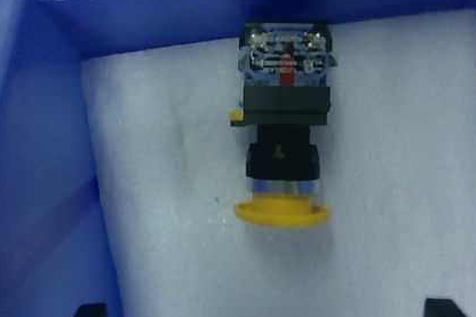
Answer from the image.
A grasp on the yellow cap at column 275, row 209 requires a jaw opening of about 13 millimeters.
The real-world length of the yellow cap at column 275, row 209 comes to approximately 42 millimeters.
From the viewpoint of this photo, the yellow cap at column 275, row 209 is 228 millimeters away.
